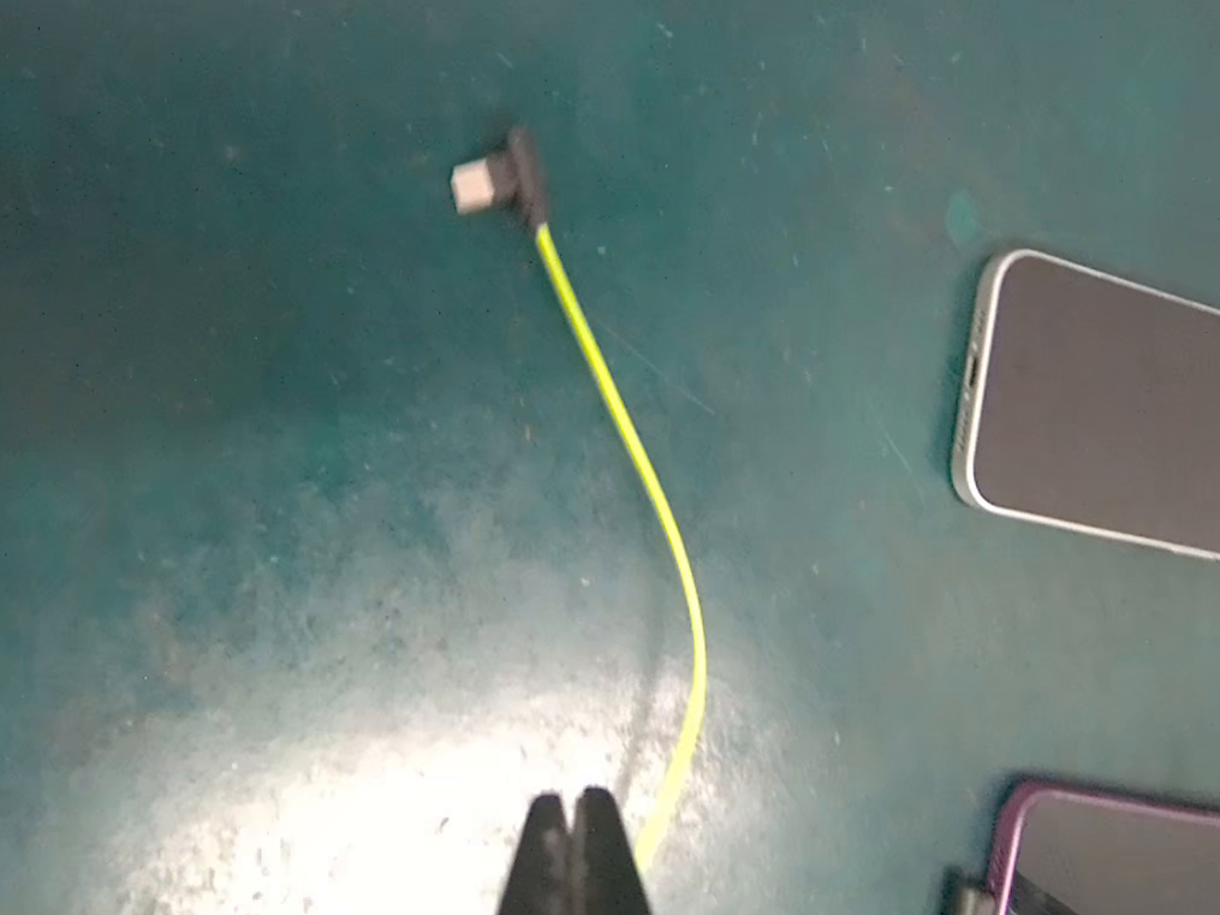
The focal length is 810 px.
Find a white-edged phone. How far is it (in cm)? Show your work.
Location: (1150, 421)
Opposite edges: (1129, 540), (1180, 297)
Apparent size = sqrt((1180 - 1129)**2 + (540 - 297)**2) = 248 px
Real size ~ 7.5 cm
Distance = focal length * real size / apparent size = 810 * 7.5 / 248 = 24.5 cm
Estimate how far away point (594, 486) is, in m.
0.202
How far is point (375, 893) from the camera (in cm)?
18.7
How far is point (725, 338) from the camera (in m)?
0.212
